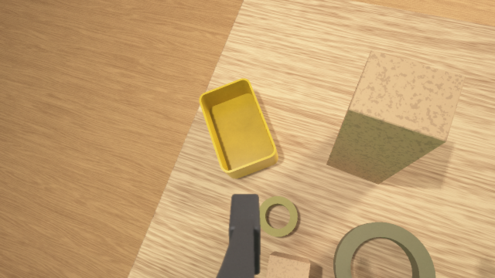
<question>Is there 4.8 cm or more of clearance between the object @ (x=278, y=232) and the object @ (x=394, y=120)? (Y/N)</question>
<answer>Y</answer>
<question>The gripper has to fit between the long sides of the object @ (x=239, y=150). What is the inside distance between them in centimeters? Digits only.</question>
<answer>7.1</answer>
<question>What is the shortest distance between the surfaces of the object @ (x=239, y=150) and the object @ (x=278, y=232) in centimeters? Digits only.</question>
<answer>4.4</answer>
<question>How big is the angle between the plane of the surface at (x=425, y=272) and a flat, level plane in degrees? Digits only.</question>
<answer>0</answer>
